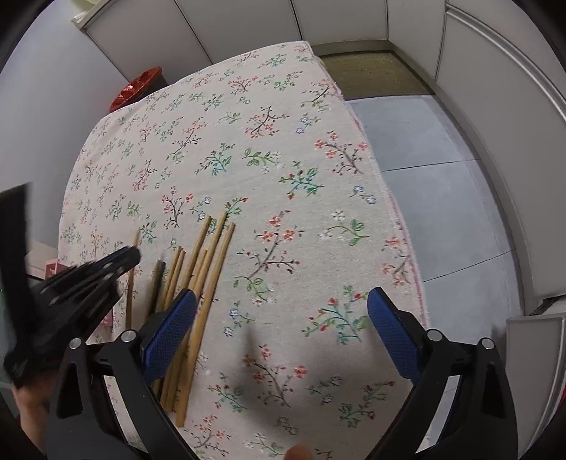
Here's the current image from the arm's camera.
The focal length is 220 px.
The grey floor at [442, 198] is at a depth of 460 mm.
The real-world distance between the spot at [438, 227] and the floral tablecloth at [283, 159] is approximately 451 mm.
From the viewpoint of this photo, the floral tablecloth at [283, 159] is 219 mm away.
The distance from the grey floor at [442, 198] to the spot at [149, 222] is 637 mm.
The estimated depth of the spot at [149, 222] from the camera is 246 mm.
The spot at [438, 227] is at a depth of 444 mm.
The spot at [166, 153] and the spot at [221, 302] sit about 234 mm from each other.
